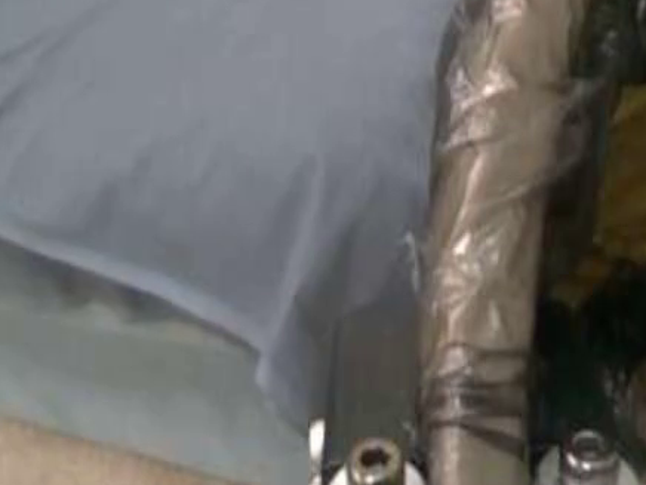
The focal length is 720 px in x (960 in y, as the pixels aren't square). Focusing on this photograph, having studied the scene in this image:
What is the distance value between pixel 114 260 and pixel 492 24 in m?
0.331

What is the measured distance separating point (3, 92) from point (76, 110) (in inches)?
3.33

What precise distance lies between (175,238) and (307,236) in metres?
0.078

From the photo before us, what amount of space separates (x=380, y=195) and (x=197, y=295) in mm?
105

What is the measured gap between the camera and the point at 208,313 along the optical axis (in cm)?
39.1

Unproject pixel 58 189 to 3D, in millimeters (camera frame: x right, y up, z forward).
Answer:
(-152, 23, 434)

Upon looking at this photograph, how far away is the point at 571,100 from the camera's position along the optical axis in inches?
4.52

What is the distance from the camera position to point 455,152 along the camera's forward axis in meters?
0.115

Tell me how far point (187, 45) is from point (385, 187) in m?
0.187

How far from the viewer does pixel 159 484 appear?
667mm

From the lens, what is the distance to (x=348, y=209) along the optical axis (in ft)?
1.211

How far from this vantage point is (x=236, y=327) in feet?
1.262

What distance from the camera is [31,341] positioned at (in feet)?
2.126

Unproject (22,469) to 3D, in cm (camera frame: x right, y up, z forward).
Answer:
(-29.2, -16.7, 72.7)

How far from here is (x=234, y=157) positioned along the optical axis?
1.282 feet

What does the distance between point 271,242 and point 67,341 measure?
0.314 metres

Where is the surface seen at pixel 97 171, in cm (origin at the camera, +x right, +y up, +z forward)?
(-12.8, 3.0, 42.6)

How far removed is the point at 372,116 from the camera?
1.279ft
